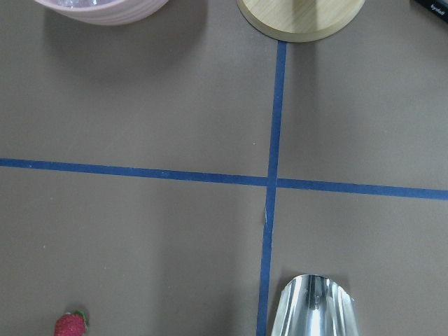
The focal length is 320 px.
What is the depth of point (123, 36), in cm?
38.6
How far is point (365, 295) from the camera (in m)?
0.34
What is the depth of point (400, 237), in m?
0.34
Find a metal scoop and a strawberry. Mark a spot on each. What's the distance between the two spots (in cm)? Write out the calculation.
Metal scoop: pixel (316, 307), depth ≈ 32.6 cm
Strawberry: pixel (72, 325), depth ≈ 34.8 cm
Difference across the image ≈ 25.8 cm
Depth difference = 34.8 − 32.6 = 2.2 cm
Distance = √(difference across the image² + depth difference²) = √(25.8² + 2.2²) = 25.9 cm
